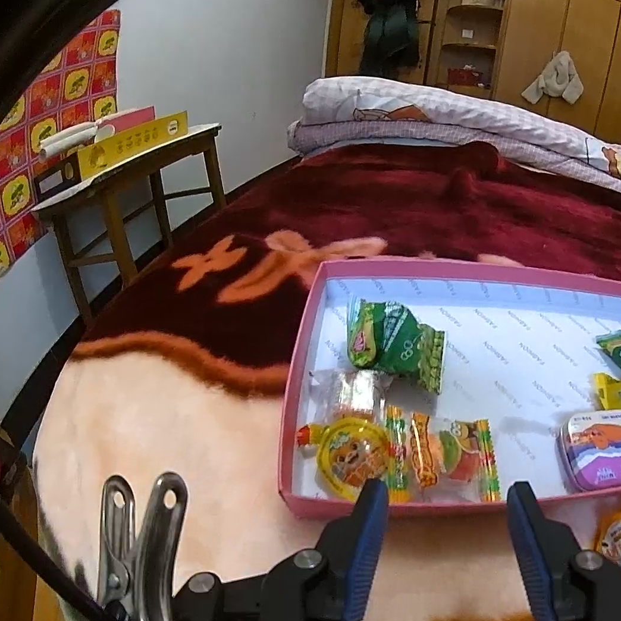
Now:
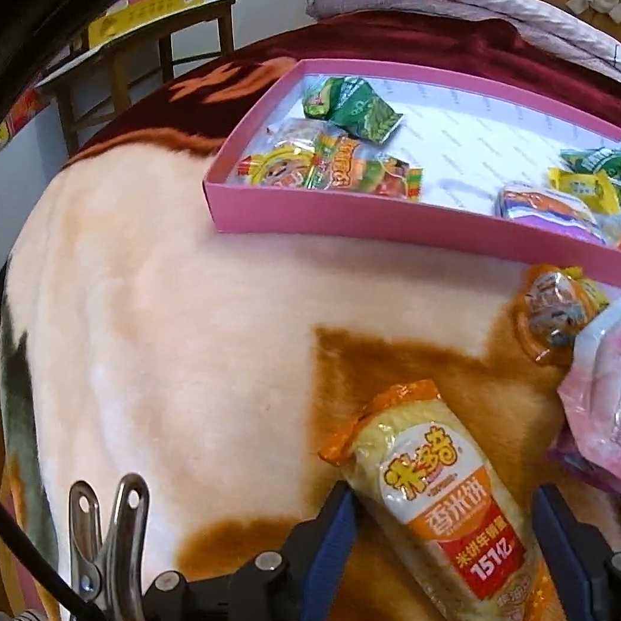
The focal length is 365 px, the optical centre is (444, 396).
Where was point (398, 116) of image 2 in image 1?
[441, 337]
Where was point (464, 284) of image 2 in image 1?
hidden
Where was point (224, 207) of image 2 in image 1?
[305, 507]
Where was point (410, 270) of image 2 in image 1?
[500, 544]
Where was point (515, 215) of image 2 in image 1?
[583, 464]
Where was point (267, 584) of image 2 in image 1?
on the gripper
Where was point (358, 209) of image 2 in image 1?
[451, 508]
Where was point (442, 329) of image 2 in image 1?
hidden
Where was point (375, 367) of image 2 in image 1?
out of view
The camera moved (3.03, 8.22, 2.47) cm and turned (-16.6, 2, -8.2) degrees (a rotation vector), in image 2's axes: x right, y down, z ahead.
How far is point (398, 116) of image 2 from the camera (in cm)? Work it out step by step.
Same point in image 1: (441, 337)
Lens distortion: too large to triangulate
Depth by eye ≈ 18.7 cm
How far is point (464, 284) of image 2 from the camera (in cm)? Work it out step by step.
Same point in image 1: hidden, so can't triangulate
Depth by eye ≈ 16.3 cm
